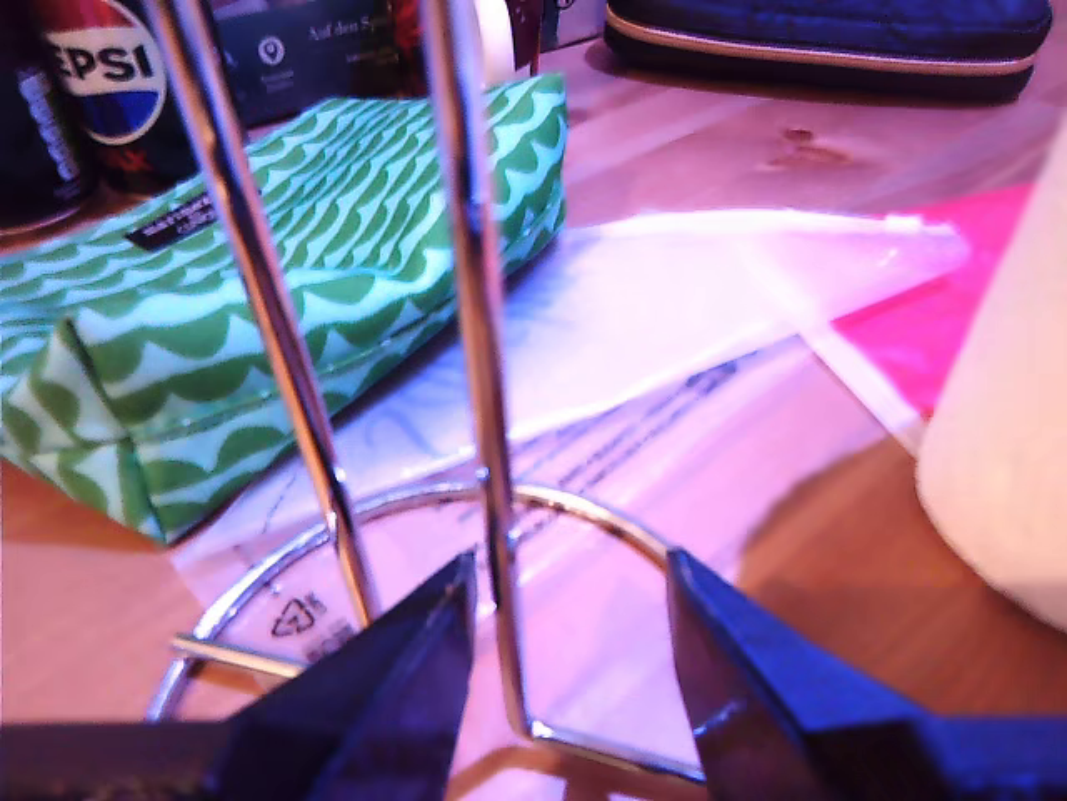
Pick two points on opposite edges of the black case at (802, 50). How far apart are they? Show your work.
Physical size ≈ 21.9 cm
Edge pixels: (616, 50), (1036, 50)
Size in pixels = 1036 - 616 = 420 px
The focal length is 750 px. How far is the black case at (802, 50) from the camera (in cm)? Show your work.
Depth = focal length * physical size / size in pixels = 750 * 21.9 / 420 = 39.1 cm
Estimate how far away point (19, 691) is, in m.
0.17
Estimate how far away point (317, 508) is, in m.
0.21
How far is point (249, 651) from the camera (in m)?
0.18
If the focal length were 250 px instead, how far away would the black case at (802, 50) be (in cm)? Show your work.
Depth = focal length * physical size / size in pixels = 250 * 21.9 / 420 = 13.0 cm
